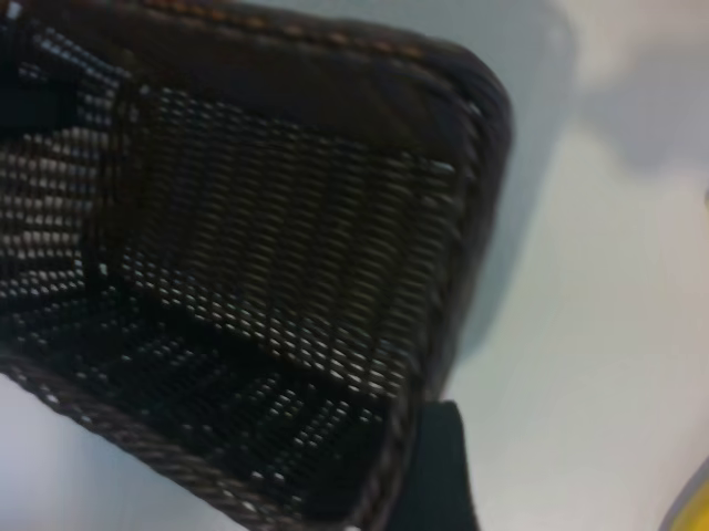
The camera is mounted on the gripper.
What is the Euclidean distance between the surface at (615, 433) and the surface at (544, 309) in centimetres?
7.9 cm

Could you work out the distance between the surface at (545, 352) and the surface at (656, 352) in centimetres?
approx 6.0 cm

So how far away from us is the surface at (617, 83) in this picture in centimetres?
Estimated at 35.4 cm.

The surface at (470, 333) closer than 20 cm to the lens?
No

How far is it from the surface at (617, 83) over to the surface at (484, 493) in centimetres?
26.5 cm

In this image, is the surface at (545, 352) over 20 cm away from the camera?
Yes

